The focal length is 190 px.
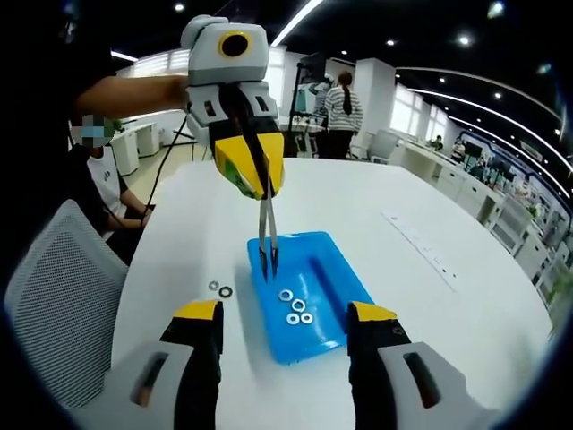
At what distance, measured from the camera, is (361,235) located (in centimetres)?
37.9

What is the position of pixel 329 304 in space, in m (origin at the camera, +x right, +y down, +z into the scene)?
(0.057, 0.116, 0.236)

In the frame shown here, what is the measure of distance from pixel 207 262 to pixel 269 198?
0.210 meters

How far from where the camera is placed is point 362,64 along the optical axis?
294.6 centimetres

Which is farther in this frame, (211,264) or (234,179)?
(211,264)

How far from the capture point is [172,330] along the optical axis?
6.3cm

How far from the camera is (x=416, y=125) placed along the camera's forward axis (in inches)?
164.21

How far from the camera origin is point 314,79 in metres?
1.462

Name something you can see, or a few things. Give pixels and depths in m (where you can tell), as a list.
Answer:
- tweezers (274,235)
- container (326,270): 0.277 m

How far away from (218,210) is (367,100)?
4155mm

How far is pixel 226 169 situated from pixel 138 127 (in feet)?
13.079

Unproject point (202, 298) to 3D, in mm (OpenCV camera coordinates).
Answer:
(-115, 108, 221)

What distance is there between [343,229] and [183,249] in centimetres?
31.6

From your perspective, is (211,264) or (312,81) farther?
(312,81)

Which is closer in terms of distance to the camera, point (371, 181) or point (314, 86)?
point (371, 181)

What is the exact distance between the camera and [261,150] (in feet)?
0.409

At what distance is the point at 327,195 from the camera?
515 millimetres

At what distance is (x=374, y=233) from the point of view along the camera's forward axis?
389 millimetres
